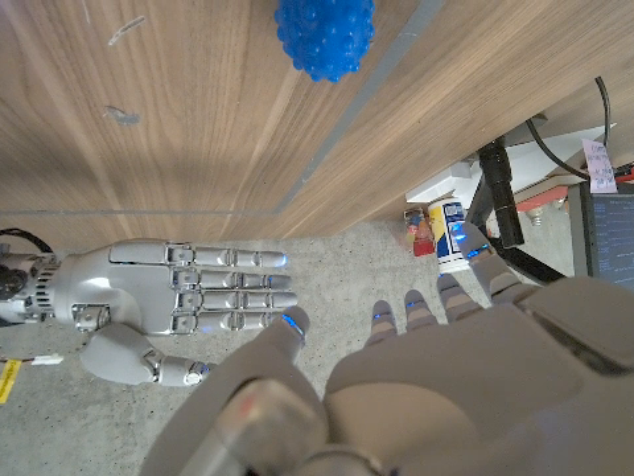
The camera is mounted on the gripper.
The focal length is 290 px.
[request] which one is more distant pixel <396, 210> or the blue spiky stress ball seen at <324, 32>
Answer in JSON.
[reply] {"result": "pixel <396, 210>"}
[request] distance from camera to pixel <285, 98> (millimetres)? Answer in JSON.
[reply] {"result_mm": 304}
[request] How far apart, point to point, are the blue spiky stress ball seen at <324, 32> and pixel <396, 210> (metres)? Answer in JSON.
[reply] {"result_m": 0.781}
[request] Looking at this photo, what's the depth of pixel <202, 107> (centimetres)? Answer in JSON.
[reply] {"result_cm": 30.9}
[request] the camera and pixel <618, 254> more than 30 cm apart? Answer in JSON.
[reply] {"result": true}
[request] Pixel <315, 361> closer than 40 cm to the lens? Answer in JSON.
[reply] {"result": false}
